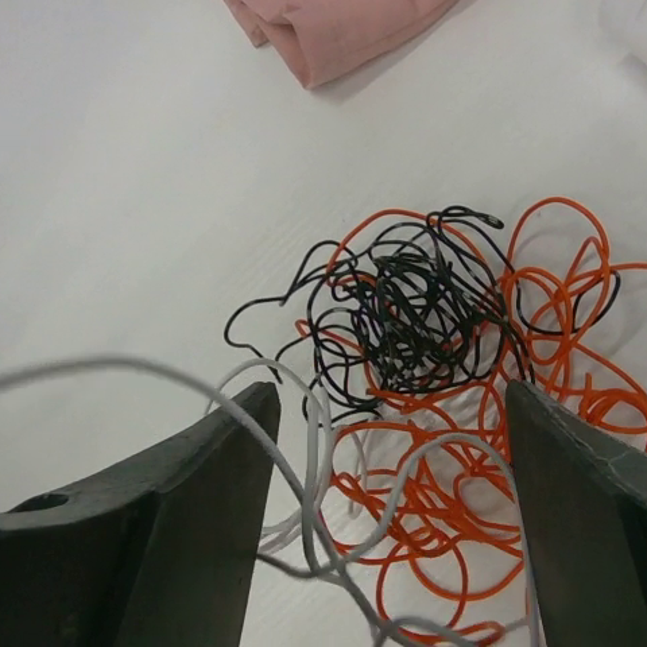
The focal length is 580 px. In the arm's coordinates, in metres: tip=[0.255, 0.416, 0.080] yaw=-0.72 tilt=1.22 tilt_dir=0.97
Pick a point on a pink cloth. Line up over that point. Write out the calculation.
Pink cloth: at (328, 34)
Where the gripper would land: (445, 424)
Gap right in the picture ~ -0.039 m
Gap up in the picture ~ 0.160 m
Picture right, in the arm's axes = (cos(yaw), sin(yaw)) = (cos(-0.72), sin(-0.72)) = (0.752, -0.659)
Picture up, in the arm's axes = (-sin(yaw), cos(yaw)) = (0.659, 0.752)
Move = gap right * picture right + gap up * picture up = -0.039 * (0.752, -0.659) + 0.160 * (0.659, 0.752) = (0.076, 0.146) m
Target = tip + move = (0.255, 0.416) + (0.076, 0.146) = (0.331, 0.562) m
Length of the move = sqrt(0.076**2 + 0.146**2) = 0.165 m
Lined up before moving (within 0.02 m)? 0.165 >= 0.02, so no
